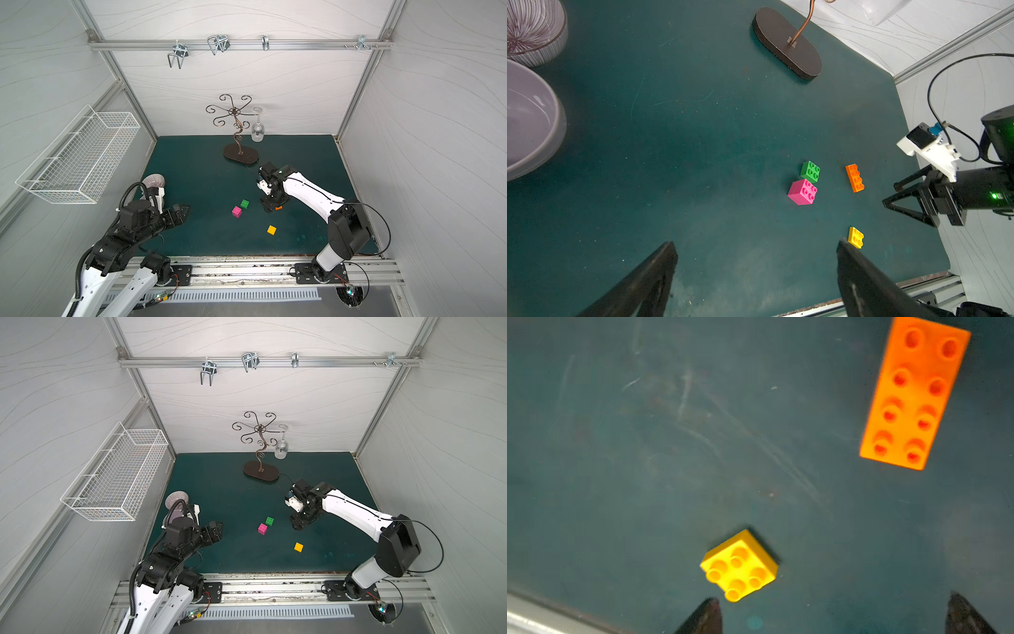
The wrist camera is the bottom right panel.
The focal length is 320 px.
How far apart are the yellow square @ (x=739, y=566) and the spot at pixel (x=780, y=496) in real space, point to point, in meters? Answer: 0.046 m.
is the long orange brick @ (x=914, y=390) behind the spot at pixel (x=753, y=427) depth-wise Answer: No.
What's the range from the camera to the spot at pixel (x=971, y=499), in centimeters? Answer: 15.9 cm.
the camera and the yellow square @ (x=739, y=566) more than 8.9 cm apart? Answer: Yes.
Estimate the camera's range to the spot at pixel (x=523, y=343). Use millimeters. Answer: 174 mm.
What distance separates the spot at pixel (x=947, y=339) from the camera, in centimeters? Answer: 11.6 cm.
